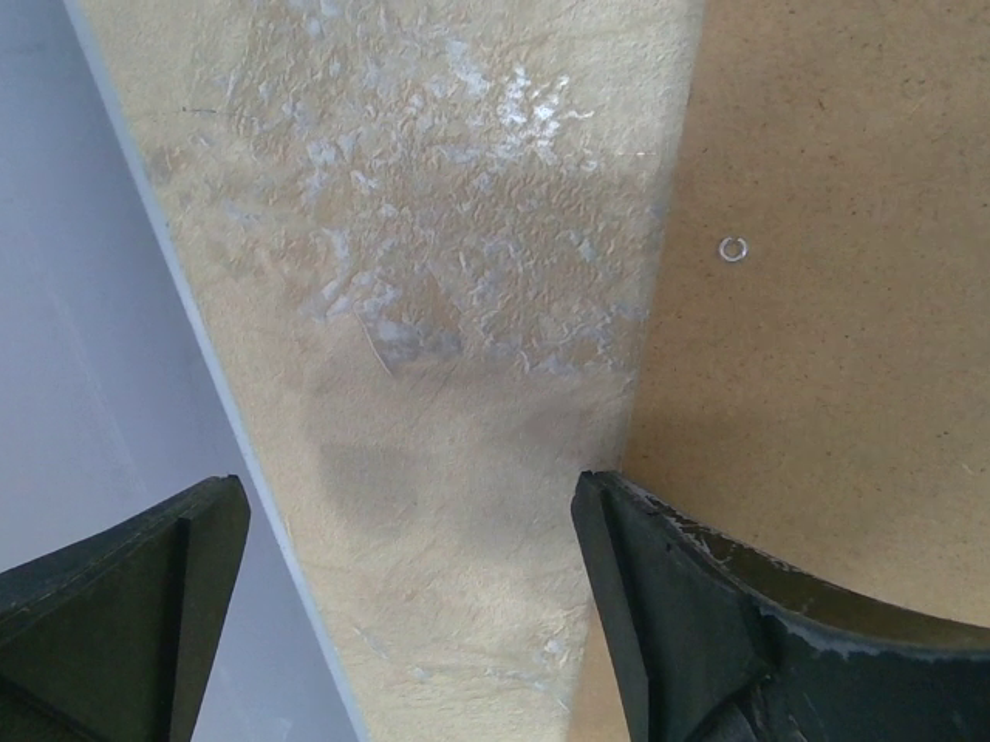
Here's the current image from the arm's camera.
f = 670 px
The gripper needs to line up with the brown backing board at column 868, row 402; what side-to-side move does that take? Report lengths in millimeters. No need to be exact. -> 86 mm right
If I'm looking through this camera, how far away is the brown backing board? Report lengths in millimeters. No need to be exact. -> 124 mm
